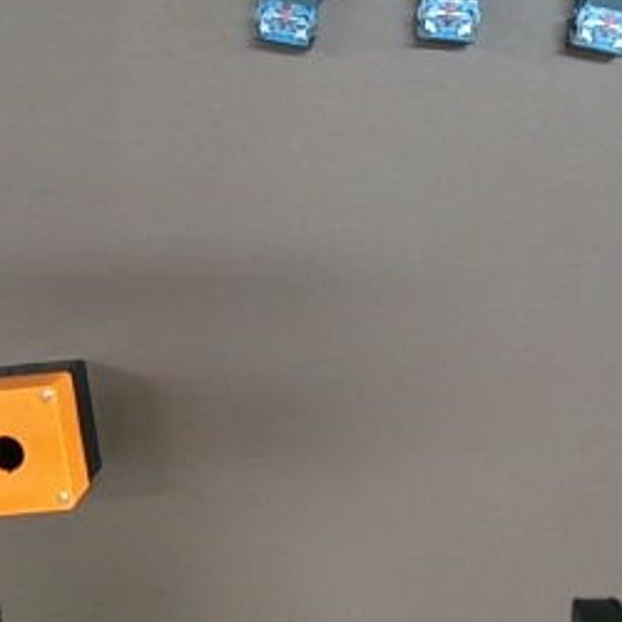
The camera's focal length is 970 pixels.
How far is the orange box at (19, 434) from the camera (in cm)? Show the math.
Physical span ≈ 8.9 cm
Opposite edges: (9, 368), (31, 510)
Apparent span = sqrt((31 - 9)^2 + (510 - 368)^2) = 144 px
Depth = focal length * physical span / apparent span = 970 * 8.9 / 144 = 60.0 cm
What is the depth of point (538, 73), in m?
0.593
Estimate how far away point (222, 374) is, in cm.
63.0
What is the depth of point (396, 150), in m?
0.603
